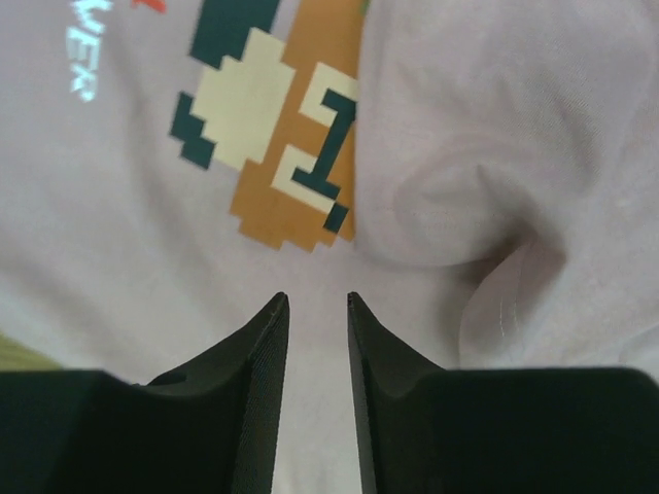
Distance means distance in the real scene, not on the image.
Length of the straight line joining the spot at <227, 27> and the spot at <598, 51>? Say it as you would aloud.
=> One hundred thirty-two millimetres
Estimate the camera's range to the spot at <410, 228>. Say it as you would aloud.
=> One hundred seventy-four millimetres
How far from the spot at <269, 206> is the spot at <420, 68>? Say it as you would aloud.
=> Eighty-three millimetres
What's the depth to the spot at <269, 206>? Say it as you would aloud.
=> One hundred eighty millimetres
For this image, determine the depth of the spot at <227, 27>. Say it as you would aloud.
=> One hundred fifty-one millimetres
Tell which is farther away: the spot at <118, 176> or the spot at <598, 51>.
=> The spot at <118, 176>
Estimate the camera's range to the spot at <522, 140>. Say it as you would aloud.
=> One hundred fifty-one millimetres
